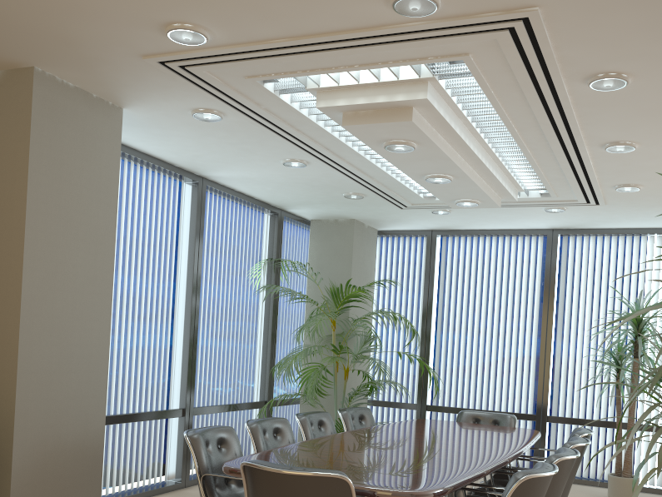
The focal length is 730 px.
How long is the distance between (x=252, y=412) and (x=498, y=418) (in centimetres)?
278

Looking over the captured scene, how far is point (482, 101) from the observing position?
4724 mm

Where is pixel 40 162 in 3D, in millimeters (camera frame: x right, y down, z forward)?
(-1769, -512, 4624)

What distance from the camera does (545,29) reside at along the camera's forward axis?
11.9 feet

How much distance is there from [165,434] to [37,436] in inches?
99.4

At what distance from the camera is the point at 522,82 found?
170 inches

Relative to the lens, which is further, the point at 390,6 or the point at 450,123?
the point at 450,123

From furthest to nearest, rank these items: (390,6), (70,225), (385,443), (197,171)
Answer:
(197,171) → (385,443) → (70,225) → (390,6)

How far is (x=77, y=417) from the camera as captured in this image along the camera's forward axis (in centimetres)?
481

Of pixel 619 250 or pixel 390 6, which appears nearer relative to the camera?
pixel 390 6

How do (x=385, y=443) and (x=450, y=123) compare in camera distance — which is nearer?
(x=450, y=123)

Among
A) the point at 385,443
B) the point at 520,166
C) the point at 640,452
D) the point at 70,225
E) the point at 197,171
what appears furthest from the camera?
the point at 640,452

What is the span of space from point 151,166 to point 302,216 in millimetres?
2803

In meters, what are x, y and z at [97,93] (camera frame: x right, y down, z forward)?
(-1.53, -1.00, 5.05)

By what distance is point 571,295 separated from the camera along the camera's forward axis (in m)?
8.90

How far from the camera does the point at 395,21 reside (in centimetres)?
368

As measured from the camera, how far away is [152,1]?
3653 millimetres

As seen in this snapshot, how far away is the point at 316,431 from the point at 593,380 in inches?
129

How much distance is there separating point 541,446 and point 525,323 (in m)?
1.53

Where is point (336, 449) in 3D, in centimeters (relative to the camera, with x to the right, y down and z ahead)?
(4, 141, 503)

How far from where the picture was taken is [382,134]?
4.88m

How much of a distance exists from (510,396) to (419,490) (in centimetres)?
559

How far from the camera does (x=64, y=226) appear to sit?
15.7ft
